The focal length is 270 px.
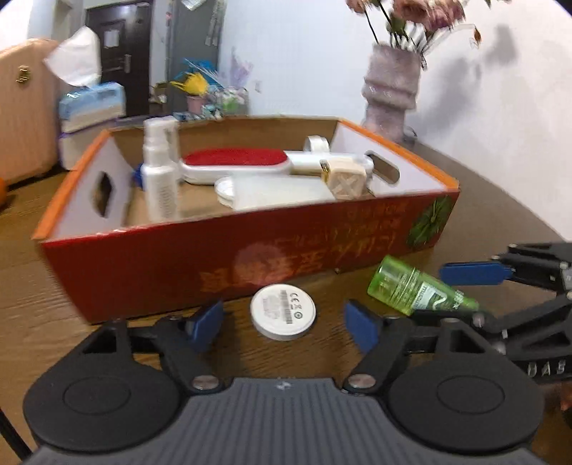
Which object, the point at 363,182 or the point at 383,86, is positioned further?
the point at 383,86

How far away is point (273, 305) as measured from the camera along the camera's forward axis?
0.161 meters

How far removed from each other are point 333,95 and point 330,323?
43.56 inches

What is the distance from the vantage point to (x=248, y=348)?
0.145 m

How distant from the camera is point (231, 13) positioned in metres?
1.797

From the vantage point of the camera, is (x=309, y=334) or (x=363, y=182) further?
(x=363, y=182)

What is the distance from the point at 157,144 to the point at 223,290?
11.9 cm

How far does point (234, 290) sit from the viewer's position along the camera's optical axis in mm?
165

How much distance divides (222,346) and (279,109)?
1.531 metres

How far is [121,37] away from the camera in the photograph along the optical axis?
2.611 meters

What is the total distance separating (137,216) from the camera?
232mm

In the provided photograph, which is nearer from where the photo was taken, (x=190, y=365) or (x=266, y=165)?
(x=190, y=365)

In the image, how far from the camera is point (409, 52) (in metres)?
0.422

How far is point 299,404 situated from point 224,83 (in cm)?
271.0

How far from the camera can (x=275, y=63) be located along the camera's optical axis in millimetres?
1368

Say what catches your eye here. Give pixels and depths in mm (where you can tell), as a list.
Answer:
- wooden table (35, 322)
- red cardboard box (228, 258): 146 mm
- white round disc (283, 311): 159 mm

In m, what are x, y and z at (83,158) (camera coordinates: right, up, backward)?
(-0.172, 0.068, -0.171)

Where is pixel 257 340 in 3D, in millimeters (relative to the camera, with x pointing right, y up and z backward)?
(-16, -60, -151)
